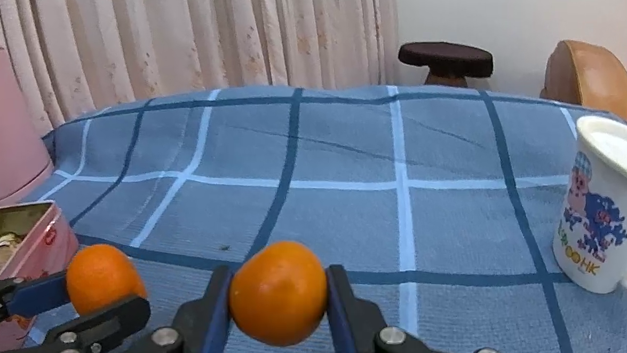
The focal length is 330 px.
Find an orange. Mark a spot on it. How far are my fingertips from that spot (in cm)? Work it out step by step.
Where the fingertips would meet: pixel (278, 283), depth ≈ 12.9 cm
Orange: pixel (278, 293), depth ≈ 9.9 cm
Ahead = object depth - fingertip depth = 9.9 - 12.9 = -3.0 cm
Right of the fingertips ≈ 0.0 cm
Down from the fingertips ≈ -0.5 cm
Total distance = √(ahead² + right² + down²) = √((-3.0)² + 0.0² + (-0.5)²) = 3.0 cm
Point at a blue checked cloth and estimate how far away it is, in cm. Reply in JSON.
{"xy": [433, 191], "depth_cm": 25.0}
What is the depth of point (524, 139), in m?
0.244
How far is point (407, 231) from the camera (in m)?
0.221
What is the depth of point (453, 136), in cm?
27.2
